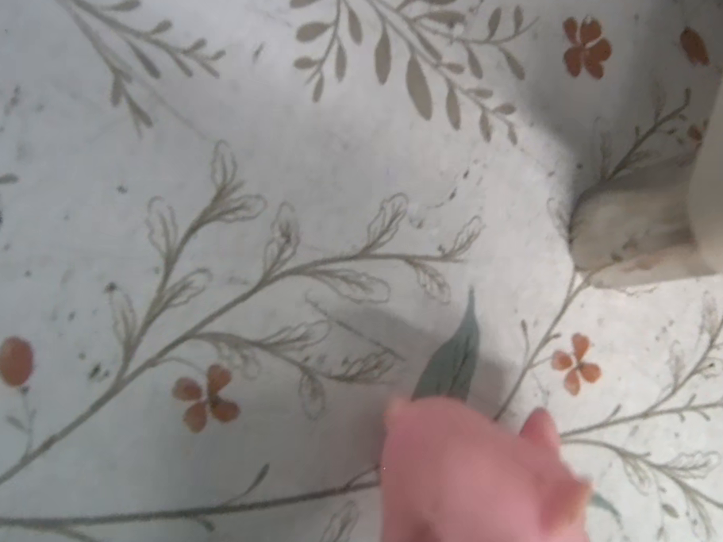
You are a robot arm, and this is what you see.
Prompt: At what distance from the camera does pixel column 78, row 539 appear? Answer in centimetres.
Response: roughly 10.4 centimetres

Prompt: depth of pixel column 327, row 168
Answer in centimetres.
Response: roughly 12.0 centimetres

Prompt: depth from camera for pixel column 140, row 55
Answer in centimetres.
Response: roughly 11.3 centimetres

Prompt: please estimate depth for pixel column 189, row 294
Answer in centimetres.
Response: roughly 11.1 centimetres

